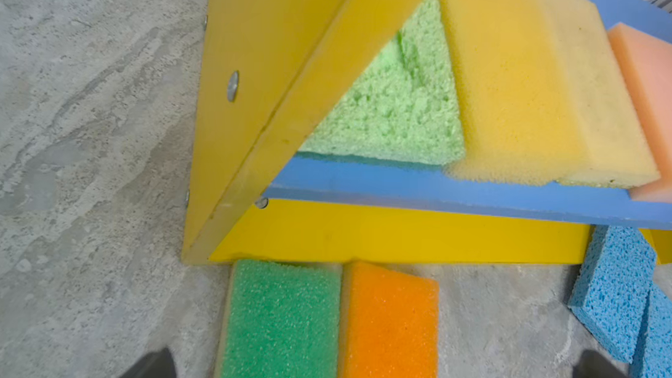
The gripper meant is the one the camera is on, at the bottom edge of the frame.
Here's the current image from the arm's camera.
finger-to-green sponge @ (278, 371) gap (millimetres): 164
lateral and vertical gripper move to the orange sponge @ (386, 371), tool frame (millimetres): right: 11; down: 153
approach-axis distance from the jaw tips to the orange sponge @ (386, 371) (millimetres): 110
